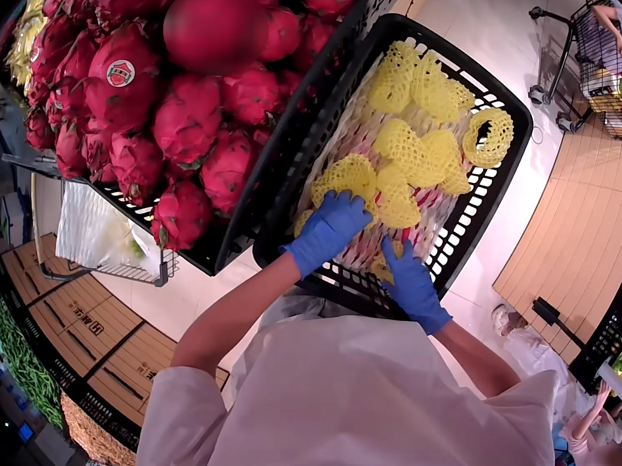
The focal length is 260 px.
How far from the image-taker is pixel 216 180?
11.41 inches

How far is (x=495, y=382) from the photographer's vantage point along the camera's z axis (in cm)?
27.0

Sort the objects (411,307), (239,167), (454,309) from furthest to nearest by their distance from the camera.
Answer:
(454,309) → (411,307) → (239,167)

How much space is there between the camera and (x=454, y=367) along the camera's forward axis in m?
0.331

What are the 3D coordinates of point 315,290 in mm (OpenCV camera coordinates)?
(7, 101, 443)

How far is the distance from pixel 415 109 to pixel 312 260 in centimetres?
32.4

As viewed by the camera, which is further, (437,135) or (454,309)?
(454,309)

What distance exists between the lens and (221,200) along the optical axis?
1.008 ft

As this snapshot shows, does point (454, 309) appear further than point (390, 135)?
Yes

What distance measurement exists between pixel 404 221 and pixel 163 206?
0.347 metres

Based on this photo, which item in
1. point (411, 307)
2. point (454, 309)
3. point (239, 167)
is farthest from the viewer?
point (454, 309)

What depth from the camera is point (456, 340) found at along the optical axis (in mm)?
333

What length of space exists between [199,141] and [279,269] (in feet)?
0.660

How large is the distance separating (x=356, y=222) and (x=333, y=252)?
0.064 meters

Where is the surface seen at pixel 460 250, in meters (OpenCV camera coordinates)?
(0.262, 0.030, 0.394)

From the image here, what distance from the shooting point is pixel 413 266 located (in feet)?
1.418

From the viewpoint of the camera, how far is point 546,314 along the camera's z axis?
755 mm

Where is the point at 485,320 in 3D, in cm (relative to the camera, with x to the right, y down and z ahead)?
(114.0, 57.8, 132.7)

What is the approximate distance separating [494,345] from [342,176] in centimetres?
170.7

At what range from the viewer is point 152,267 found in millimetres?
698

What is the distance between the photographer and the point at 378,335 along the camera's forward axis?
0.328 metres

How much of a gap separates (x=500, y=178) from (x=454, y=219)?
4.98 inches
